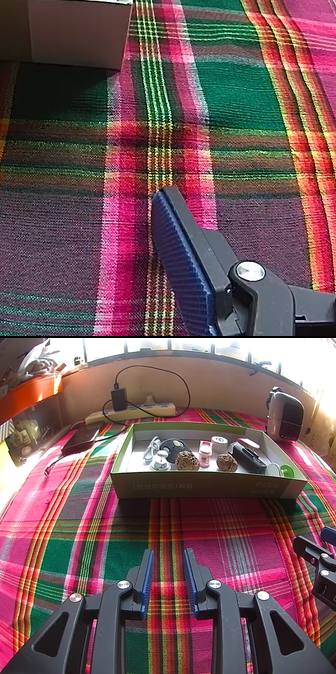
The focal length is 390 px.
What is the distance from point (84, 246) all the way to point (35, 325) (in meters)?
0.029

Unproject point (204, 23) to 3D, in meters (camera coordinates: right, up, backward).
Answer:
(0.020, 0.069, -0.183)

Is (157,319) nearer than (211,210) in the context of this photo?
Yes

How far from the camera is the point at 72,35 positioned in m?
0.137

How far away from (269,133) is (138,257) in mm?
74

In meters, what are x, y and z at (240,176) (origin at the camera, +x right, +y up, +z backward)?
(0.028, -0.004, -0.146)

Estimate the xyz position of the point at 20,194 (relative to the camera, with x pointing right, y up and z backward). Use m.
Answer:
(-0.048, -0.010, -0.123)

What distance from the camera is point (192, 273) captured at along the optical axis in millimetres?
86

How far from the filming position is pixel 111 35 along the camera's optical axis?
13.9 centimetres

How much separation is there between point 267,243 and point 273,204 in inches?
0.61

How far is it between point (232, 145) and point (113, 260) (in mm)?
64

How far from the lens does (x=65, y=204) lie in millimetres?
125

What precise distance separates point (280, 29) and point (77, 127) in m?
0.123

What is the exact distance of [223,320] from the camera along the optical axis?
76 mm

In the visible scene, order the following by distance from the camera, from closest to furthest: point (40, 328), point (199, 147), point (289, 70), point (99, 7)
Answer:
point (40, 328), point (99, 7), point (199, 147), point (289, 70)

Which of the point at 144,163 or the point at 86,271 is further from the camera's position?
the point at 144,163

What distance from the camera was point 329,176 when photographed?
0.510ft

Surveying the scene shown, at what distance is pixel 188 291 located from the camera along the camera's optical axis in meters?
0.089

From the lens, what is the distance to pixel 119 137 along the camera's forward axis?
0.141 m

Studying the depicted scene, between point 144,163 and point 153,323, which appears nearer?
point 153,323

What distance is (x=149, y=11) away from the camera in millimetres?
181

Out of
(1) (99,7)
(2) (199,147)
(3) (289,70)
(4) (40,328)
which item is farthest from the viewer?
(3) (289,70)

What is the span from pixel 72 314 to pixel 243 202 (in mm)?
70
